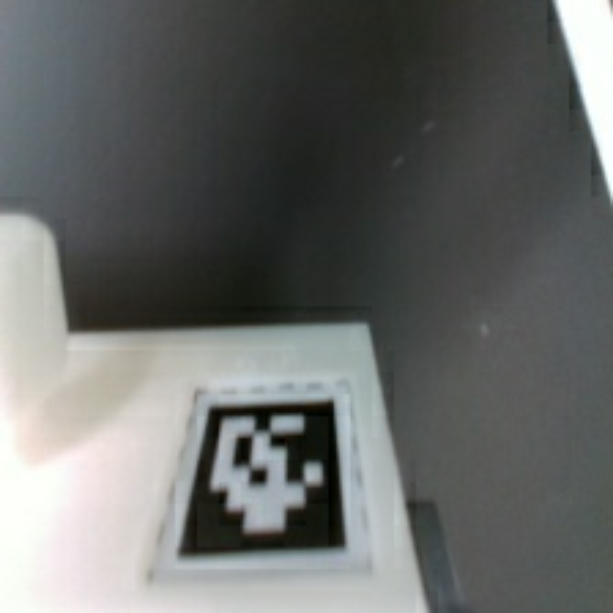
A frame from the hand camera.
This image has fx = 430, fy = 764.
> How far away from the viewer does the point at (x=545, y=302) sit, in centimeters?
12.9 centimeters
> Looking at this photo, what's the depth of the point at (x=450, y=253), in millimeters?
124 millimeters
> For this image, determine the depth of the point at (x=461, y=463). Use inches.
5.4 inches
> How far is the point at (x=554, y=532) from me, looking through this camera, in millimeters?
145 millimeters
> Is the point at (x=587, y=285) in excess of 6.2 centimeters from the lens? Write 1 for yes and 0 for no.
1
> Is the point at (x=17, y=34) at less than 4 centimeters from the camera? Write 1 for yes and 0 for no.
0
